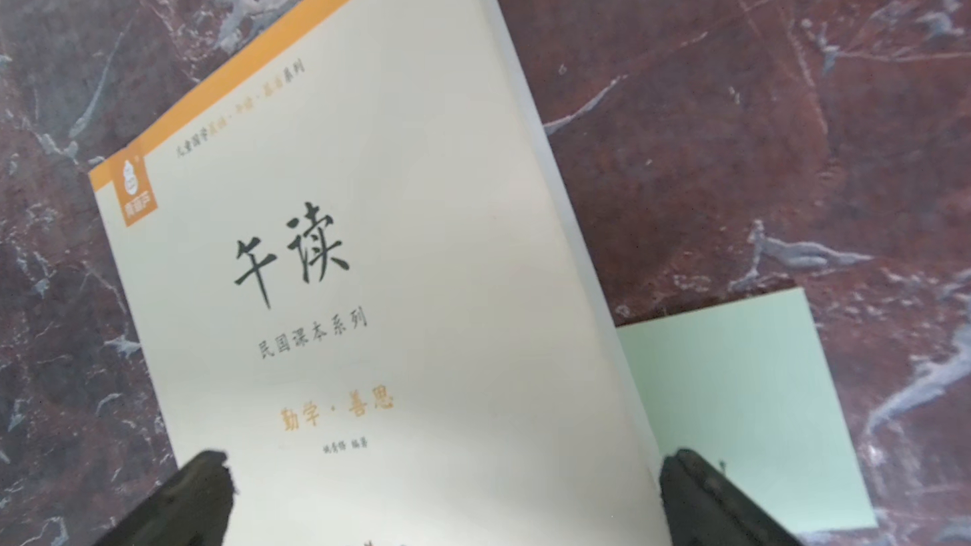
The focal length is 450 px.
For a straight-on approach to the pale green paper sticky note seen at <732, 378>, shift the end effector 7 cm to the right and 1 cm up.
Counting only the direction the gripper points, the pale green paper sticky note seen at <732, 378> is ahead of the jaw tips by 2 cm.
